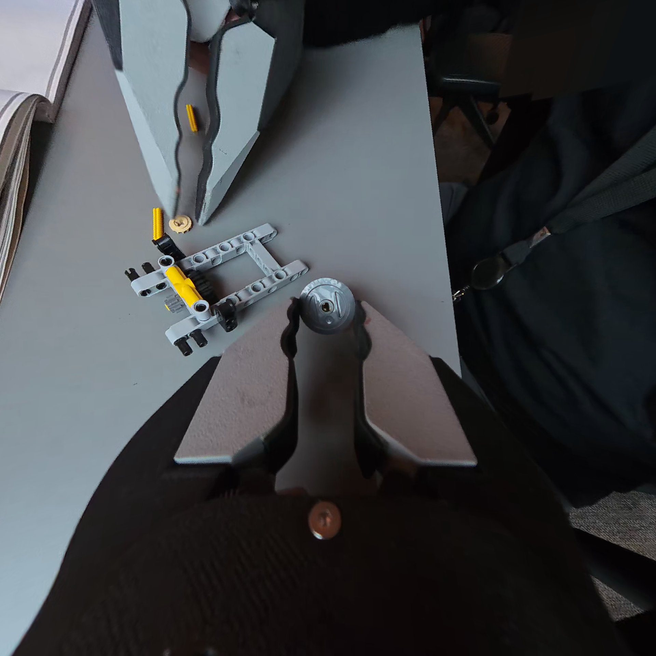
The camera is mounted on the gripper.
Question: Which is further off, pixel (498,120) or the grey worktop at (355,160)?
Answer: Pixel (498,120)

Question: If you measured from the camera, would pixel (245,281) or the round grey differential housing at (326,306) be closer?
Answer: The round grey differential housing at (326,306)

Question: Report the depth value at pixel (194,148).
Answer: About 19 cm

Question: Tell me the distance between the camera and pixel (307,2).
Answer: About 22 cm

Question: Which is farther out, pixel (183,364) or pixel (317,178)?
Answer: Pixel (317,178)

